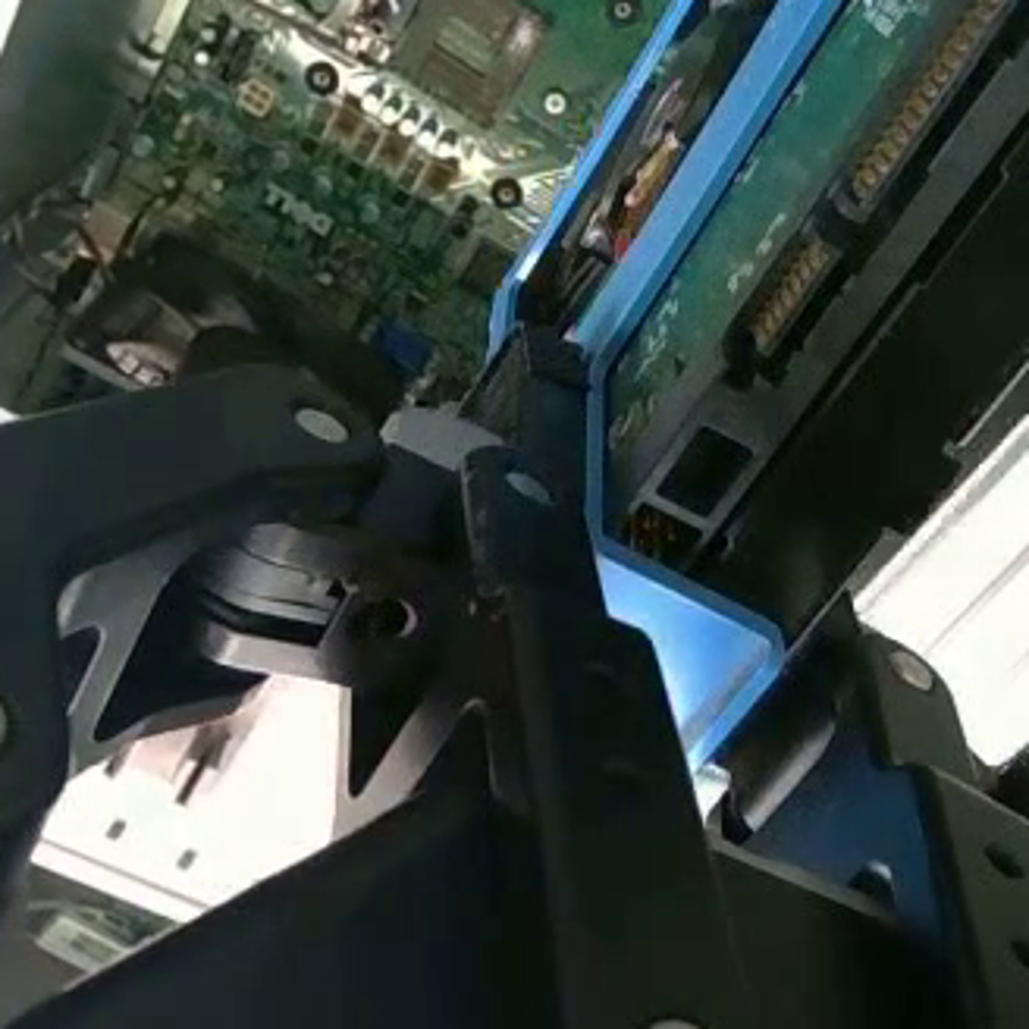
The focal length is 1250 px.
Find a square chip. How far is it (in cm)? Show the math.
Location: (469, 39)
Edges: (414, 10), (521, 75)
Size in the image = √((521 − 414)² + (75 − 10)²) = 125 px
True size ≈ 4.1 cm
Depth = focal length × true size / size in the image = 1250 × 4.1 / 125 = 41.0 cm
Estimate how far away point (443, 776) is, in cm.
9.4
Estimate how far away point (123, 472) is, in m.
0.09
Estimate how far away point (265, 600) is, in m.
0.11
